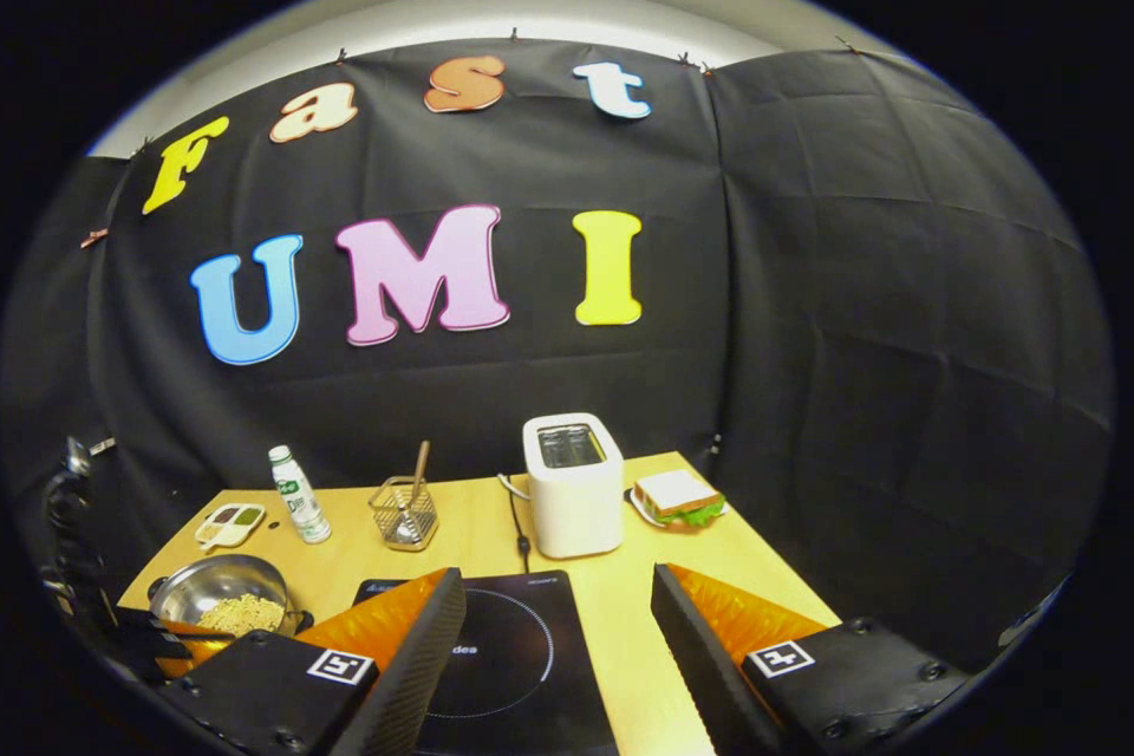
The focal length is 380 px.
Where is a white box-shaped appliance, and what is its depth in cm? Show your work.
Location: (569, 468)
Edge pixels: (529, 490), (623, 478)
Size in the image = √((623 - 529)² + (490 - 478)²) = 95 px
Physical size ≈ 12.7 cm
Depth = focal length · physical size / size in the image = 380 · 12.7 / 95 = 50.8 cm
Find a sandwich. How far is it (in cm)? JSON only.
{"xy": [675, 494], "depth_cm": 59.0}
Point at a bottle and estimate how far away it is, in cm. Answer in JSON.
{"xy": [292, 482], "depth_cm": 54.5}
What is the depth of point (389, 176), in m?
0.691
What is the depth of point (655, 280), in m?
0.976
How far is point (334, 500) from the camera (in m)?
0.757
